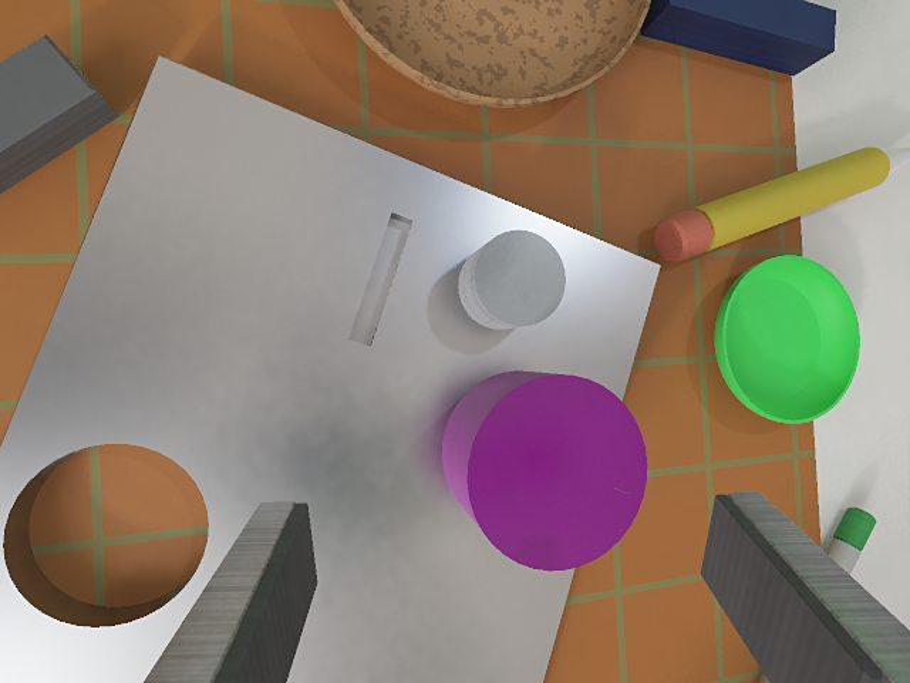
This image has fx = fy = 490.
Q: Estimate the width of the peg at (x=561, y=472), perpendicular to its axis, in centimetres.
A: 4 cm.
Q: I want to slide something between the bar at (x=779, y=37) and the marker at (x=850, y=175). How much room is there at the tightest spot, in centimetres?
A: 3 cm.
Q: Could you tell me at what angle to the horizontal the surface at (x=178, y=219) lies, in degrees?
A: 0°.
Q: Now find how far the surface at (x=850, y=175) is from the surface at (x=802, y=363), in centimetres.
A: 6 cm.
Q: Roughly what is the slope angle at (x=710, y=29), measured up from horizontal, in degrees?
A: 90°.
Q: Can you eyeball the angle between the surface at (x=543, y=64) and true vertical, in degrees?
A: 90°.
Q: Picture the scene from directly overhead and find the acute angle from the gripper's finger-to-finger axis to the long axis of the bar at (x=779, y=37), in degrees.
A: 6°.
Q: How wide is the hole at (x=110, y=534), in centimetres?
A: 4 cm.
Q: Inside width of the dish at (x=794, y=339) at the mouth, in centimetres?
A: 5 cm.
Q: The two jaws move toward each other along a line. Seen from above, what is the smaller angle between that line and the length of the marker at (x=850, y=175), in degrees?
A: 20°.
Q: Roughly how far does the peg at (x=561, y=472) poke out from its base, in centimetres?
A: 3 cm.
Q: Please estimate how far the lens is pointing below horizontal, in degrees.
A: 77°.
